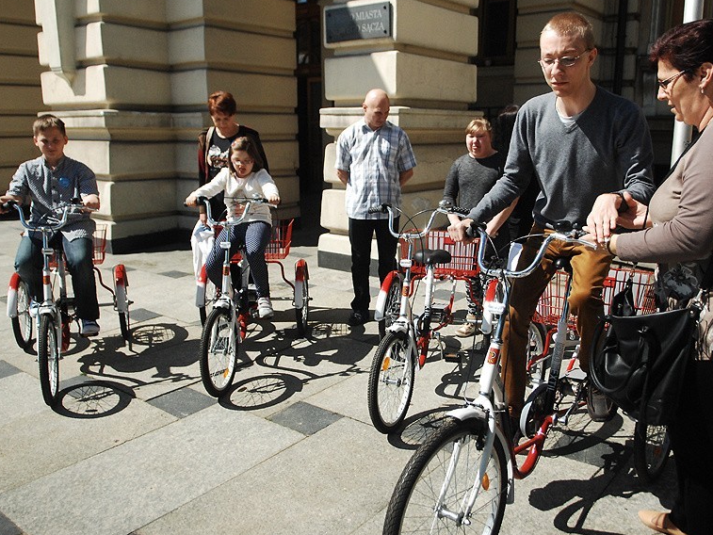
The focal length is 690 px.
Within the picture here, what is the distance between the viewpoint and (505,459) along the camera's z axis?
8.58 feet

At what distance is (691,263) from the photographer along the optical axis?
2.32 metres

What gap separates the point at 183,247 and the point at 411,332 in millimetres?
6429

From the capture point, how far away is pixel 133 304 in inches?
260

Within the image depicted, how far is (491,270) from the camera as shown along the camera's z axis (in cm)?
267

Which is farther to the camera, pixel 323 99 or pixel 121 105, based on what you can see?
pixel 323 99

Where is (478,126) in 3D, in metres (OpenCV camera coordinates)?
(0.94, -1.08, 5.25)

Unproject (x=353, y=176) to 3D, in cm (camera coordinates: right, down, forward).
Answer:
(-2, -77, 578)

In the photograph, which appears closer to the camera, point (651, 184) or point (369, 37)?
point (651, 184)

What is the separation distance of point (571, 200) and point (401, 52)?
4.66 m

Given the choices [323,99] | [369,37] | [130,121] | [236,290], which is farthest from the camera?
[323,99]

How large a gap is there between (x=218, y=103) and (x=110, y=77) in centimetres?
412

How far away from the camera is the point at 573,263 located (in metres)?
3.26

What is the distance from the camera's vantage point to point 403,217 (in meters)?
7.40

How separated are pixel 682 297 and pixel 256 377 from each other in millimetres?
3097

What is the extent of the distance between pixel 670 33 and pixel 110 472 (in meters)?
3.17

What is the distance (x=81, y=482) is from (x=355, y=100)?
5.47 metres

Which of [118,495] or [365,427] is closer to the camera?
[118,495]

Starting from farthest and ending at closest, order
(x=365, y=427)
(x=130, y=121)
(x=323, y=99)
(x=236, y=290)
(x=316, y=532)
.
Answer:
(x=323, y=99) → (x=130, y=121) → (x=236, y=290) → (x=365, y=427) → (x=316, y=532)

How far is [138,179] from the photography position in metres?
9.61

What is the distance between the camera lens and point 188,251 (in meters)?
9.36

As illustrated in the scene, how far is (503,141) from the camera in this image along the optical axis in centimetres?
584

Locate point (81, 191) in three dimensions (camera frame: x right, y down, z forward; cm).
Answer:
(-202, -56, 502)
